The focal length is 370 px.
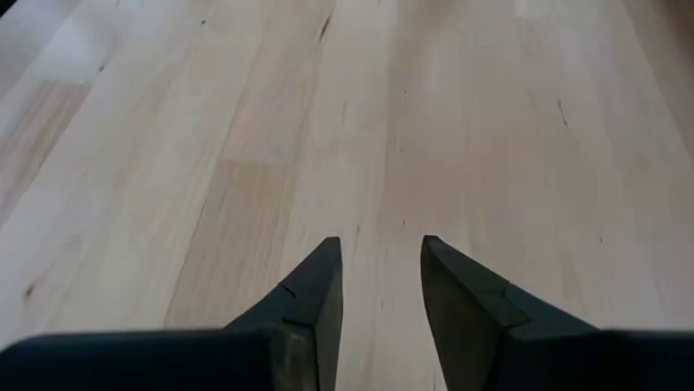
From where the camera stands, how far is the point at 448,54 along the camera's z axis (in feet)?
0.851

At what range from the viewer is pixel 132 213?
189 mm

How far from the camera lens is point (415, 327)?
0.550ft

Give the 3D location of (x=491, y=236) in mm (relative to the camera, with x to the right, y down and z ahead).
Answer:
(75, 21, 192)

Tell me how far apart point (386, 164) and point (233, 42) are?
142 mm

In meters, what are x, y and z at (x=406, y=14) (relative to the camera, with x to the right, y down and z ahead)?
(0.046, -0.138, 0.280)

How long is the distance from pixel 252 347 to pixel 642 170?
26.0 centimetres

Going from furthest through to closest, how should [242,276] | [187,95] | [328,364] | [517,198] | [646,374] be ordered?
[187,95] → [517,198] → [242,276] → [328,364] → [646,374]

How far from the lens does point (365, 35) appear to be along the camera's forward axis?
10.46 inches

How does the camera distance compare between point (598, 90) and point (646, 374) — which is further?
point (598, 90)

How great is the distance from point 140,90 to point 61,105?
4.6 centimetres

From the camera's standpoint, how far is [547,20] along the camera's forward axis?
0.284 meters

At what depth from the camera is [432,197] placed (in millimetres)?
202

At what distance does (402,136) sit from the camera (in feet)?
0.727

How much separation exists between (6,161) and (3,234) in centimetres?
4.7

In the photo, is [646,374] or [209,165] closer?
[646,374]

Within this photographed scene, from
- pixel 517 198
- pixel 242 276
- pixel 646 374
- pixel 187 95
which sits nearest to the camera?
pixel 646 374

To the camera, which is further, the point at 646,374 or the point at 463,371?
the point at 463,371

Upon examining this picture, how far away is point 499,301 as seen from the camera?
0.068 meters

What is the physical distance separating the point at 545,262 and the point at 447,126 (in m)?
0.095

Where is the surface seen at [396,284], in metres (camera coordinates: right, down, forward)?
(0.024, 0.042, 0.177)

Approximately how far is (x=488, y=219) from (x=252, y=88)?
0.532ft

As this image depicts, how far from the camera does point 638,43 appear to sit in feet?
0.903
